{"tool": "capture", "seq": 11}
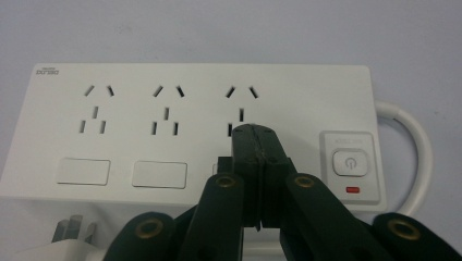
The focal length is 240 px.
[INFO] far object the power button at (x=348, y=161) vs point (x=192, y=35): Point (x=192, y=35)
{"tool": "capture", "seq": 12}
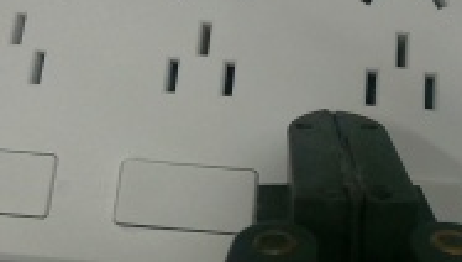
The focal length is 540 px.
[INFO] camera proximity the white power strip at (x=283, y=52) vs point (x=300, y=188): Point (x=300, y=188)
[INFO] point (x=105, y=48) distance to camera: 12.6cm
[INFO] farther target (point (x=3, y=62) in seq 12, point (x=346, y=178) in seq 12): Point (x=3, y=62) in seq 12
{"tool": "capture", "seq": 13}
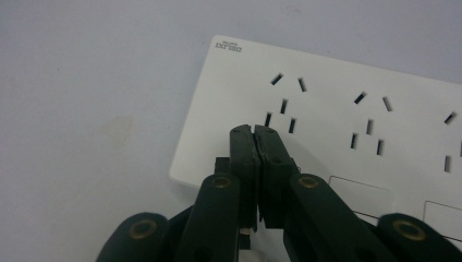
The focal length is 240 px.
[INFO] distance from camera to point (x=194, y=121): 12.6cm
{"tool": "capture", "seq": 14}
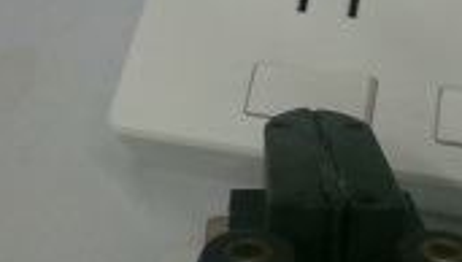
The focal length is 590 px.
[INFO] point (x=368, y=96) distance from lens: 13.6cm
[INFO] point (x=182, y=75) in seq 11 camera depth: 14.6cm
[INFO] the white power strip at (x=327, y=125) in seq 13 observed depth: 12.1cm
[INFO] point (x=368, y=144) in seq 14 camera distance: 8.9cm
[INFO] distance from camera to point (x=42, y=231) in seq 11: 14.9cm
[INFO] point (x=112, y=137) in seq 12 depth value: 12.1cm
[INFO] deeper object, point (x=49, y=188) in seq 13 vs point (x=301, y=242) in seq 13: Point (x=49, y=188) in seq 13
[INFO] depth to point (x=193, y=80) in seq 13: 15.8cm
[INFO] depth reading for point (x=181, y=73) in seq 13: 15.9cm
